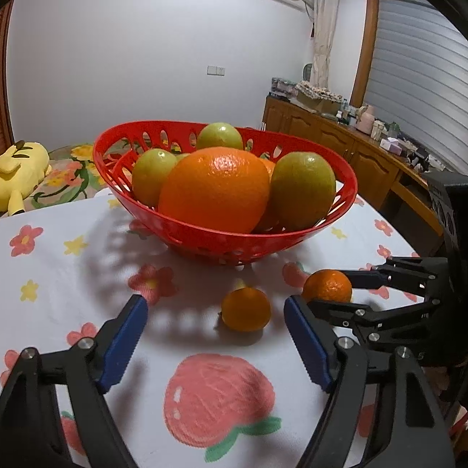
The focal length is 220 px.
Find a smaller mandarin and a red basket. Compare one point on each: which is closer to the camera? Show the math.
Smaller mandarin: pixel (246, 309), depth ~ 15.2 cm
Red basket: pixel (220, 245), depth ~ 13.1 cm
Depths: 13.1 < 15.2
Closer: red basket
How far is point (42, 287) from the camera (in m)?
0.162
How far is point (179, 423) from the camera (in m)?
0.107
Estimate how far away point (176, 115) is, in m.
1.799
